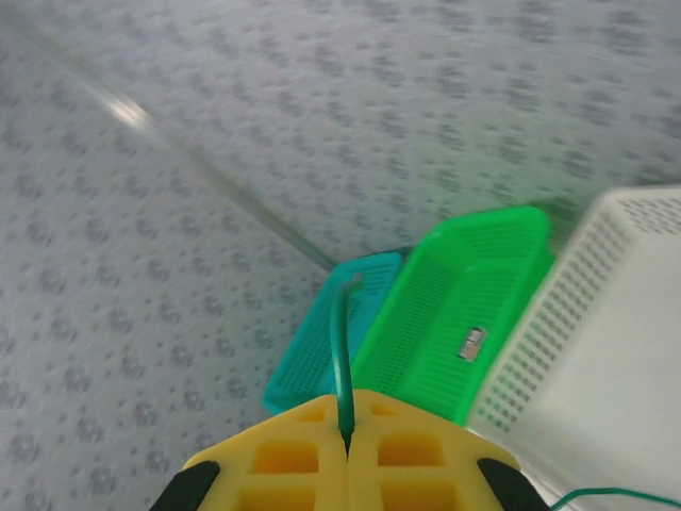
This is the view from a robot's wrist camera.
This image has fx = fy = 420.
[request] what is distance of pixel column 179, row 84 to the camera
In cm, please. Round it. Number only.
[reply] 74
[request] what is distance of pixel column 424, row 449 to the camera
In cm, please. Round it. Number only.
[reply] 7
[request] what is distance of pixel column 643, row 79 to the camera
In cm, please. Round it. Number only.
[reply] 44
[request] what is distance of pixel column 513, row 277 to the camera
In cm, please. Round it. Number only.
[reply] 65
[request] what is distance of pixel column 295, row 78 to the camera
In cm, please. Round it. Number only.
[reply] 63
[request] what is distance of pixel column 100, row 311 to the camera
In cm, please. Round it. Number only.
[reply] 74
